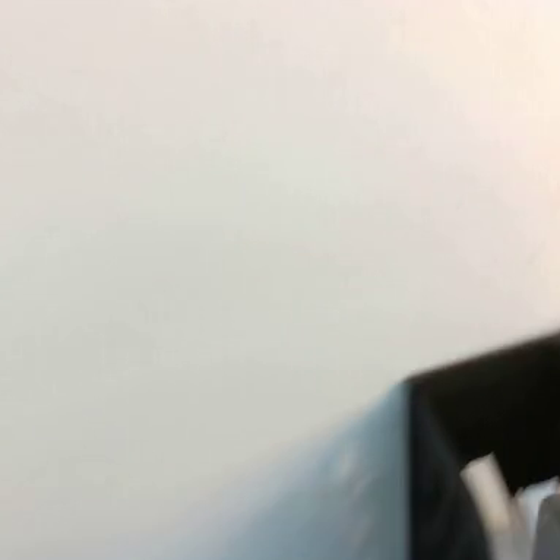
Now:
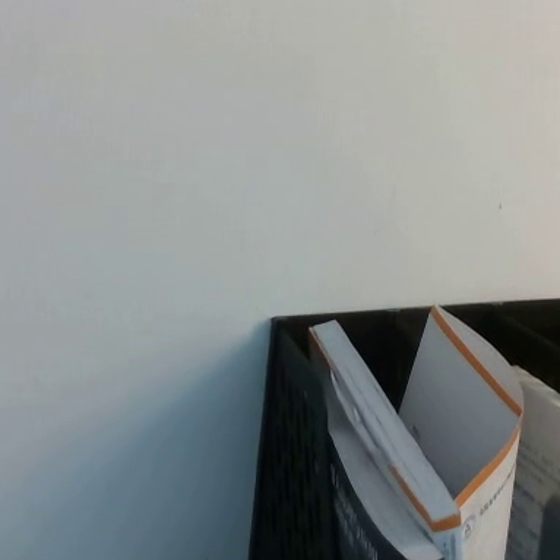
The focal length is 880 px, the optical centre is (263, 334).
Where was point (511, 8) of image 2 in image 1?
out of view
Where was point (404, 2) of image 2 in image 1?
out of view
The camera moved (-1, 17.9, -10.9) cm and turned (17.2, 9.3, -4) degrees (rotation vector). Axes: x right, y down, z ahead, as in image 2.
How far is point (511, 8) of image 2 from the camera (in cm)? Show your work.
Match in image 1: out of view, so can't triangulate
Depth by eye ≈ 56.4 cm
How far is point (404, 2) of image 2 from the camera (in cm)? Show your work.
Match in image 1: out of view, so can't triangulate
Depth by eye ≈ 52.8 cm
